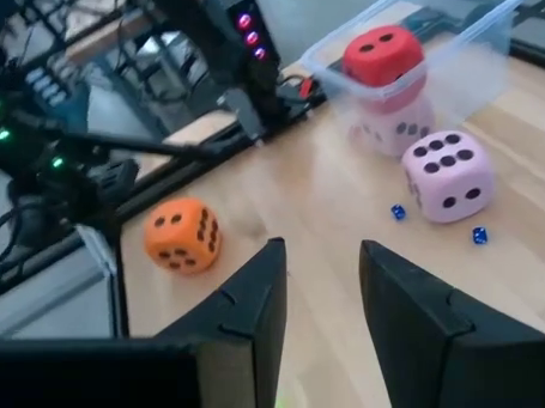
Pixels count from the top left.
<question>If a scanner moves across this frame right to left, which of the red die at pixel column 383, row 53 or the dice at pixel column 181, row 232 gets scanned earlier?</question>
<answer>the red die</answer>
<question>If this picture were rotated 90 degrees counterclockwise, which of the small blue die at pixel column 479, row 232 or the red die at pixel column 383, row 53 would be further left?</question>
<answer>the red die</answer>
<question>Scanning upward from the bottom edge of the image, which of the pink die at pixel column 444, row 162 or the red die at pixel column 383, row 53 do you hit last?</question>
<answer>the red die</answer>
<question>Shove the dice at pixel column 181, row 232 away from the pink die at pixel column 444, row 162: does it go left or right in this picture?</question>
<answer>left</answer>
<question>Which direction, left or right as seen in the image, should the small blue die at pixel column 479, row 232 be nudged to get it farther from the red die at pixel column 383, row 53?</question>
<answer>right</answer>
